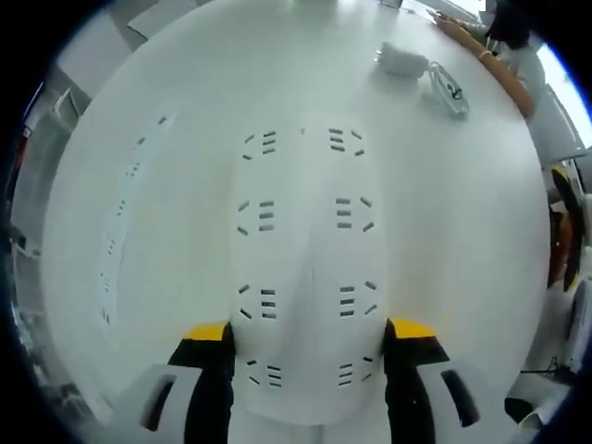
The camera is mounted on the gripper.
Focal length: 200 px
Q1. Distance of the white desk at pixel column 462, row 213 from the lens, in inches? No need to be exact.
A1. The distance from the camera to the white desk at pixel column 462, row 213 is 5 in.

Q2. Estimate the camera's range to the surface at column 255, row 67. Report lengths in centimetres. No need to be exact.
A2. The distance from the camera to the surface at column 255, row 67 is 15 cm.

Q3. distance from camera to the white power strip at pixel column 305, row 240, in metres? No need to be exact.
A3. The white power strip at pixel column 305, row 240 is at a depth of 0.09 m.

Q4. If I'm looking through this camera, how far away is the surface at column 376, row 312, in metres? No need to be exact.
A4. The camera sees the surface at column 376, row 312 at a depth of 0.09 m.

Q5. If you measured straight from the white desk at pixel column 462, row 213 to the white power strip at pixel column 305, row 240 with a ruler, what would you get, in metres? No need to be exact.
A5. Straight-line distance, the white desk at pixel column 462, row 213 to the white power strip at pixel column 305, row 240: 0.14 m.

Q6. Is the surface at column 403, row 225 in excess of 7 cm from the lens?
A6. yes

